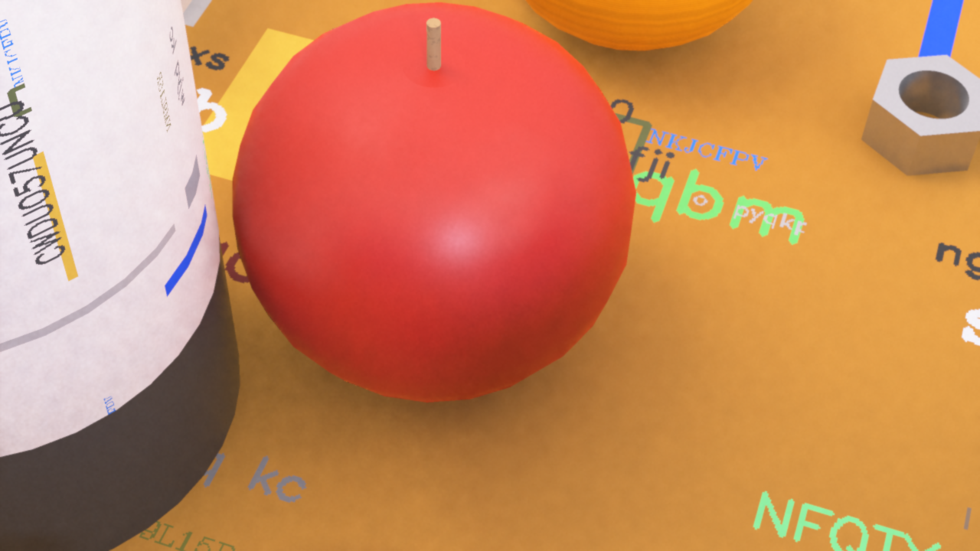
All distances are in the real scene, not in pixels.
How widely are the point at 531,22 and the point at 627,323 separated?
99 mm

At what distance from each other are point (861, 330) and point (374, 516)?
0.11 meters

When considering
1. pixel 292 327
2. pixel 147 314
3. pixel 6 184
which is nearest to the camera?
pixel 6 184

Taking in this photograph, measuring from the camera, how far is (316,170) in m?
0.28

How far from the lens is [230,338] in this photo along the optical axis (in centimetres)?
31.3

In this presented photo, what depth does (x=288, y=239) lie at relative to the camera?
28.3 centimetres

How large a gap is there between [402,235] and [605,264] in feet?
0.14

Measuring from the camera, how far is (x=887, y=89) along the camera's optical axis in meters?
0.37

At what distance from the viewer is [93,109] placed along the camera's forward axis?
22.8cm

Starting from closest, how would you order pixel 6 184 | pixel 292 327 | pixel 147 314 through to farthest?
pixel 6 184 < pixel 147 314 < pixel 292 327

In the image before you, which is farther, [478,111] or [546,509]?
[546,509]

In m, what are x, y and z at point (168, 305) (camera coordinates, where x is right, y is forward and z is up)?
(-0.055, 0.271, -0.005)

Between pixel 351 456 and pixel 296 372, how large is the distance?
24mm

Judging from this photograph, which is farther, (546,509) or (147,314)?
(546,509)

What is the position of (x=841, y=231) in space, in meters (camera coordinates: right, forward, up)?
(0.080, 0.358, 0.010)

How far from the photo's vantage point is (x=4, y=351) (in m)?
0.25

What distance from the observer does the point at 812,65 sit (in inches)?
15.49

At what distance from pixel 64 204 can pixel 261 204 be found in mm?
57

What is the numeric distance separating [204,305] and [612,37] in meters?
0.13

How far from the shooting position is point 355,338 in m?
0.28

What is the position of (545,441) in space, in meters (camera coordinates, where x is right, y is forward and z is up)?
(0.011, 0.320, -0.034)

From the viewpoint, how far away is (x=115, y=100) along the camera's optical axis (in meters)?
0.23

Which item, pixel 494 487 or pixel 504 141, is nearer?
pixel 504 141
